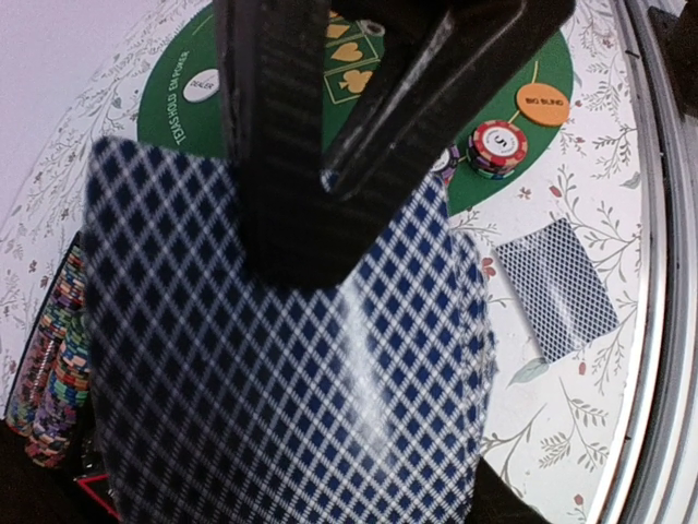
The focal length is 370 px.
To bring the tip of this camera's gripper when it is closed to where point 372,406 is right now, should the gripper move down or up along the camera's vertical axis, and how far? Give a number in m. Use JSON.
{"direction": "up", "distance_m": 0.029}

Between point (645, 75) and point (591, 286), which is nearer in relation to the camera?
point (591, 286)

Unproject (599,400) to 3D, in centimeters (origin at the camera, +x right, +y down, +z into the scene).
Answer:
(16.3, 9.2, 18.9)

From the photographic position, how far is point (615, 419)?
181 millimetres

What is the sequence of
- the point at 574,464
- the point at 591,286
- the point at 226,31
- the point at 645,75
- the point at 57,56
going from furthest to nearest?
the point at 57,56 → the point at 645,75 → the point at 591,286 → the point at 574,464 → the point at 226,31

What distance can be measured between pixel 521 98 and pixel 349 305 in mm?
297

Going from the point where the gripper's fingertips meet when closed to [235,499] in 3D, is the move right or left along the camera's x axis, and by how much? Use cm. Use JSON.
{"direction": "left", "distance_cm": 1.6}

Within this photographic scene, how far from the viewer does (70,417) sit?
0.714 ft

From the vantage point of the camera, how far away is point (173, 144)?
1.080 feet

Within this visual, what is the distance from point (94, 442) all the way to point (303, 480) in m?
0.288

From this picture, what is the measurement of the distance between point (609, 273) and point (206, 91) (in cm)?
40.0

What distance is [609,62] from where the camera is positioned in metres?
0.277

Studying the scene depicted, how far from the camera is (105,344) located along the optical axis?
0.122 feet

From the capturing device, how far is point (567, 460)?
0.181 meters

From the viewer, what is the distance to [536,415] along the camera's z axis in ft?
0.642

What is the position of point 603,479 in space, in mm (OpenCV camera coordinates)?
(167, 144, 170)

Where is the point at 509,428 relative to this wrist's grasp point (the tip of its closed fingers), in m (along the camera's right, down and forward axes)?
(0.100, 0.053, 0.103)

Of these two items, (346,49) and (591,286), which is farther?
(346,49)

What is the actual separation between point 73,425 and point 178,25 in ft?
1.684

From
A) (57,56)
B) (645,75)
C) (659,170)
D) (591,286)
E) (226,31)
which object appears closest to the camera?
(226,31)

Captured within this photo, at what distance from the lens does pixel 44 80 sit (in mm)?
366

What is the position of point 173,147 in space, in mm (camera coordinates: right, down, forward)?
(-168, -107, 327)

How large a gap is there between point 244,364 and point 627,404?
0.881 ft

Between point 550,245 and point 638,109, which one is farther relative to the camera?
point 638,109

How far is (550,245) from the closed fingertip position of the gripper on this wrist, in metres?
0.205

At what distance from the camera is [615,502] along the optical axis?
0.175 meters

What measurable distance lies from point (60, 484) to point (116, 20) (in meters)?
0.630
